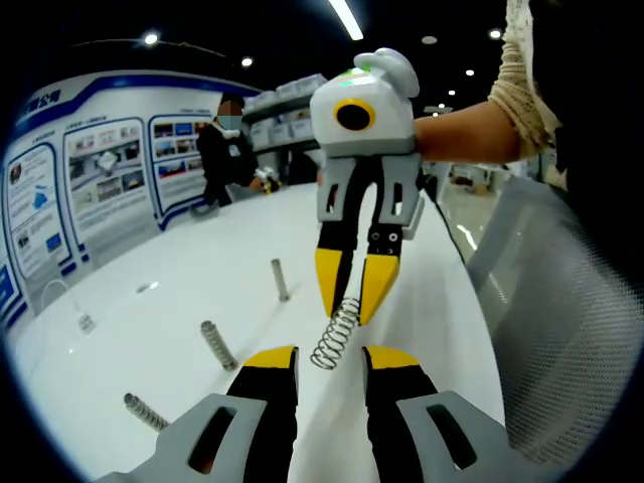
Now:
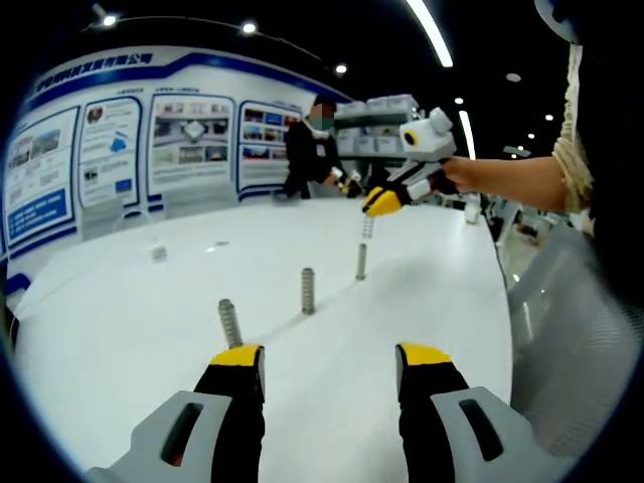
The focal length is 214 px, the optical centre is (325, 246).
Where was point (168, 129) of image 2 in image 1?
[82, 167]
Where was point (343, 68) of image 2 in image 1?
[249, 61]
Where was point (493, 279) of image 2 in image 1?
[447, 255]
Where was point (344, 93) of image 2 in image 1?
[251, 85]
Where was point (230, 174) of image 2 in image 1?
[151, 198]
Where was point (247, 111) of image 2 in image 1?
[156, 127]
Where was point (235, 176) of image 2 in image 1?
[156, 199]
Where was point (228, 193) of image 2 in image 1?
[151, 220]
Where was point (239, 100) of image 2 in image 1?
[147, 117]
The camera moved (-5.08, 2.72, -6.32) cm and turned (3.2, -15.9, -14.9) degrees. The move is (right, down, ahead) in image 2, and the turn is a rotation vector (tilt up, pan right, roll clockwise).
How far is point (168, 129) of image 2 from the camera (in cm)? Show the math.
Match in image 1: (82, 167)
Lens distortion: too large to triangulate
Depth ≈ 137.9 cm
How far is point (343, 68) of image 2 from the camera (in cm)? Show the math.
Match in image 1: (249, 61)
Lens distortion: too large to triangulate
Depth ≈ 227.4 cm
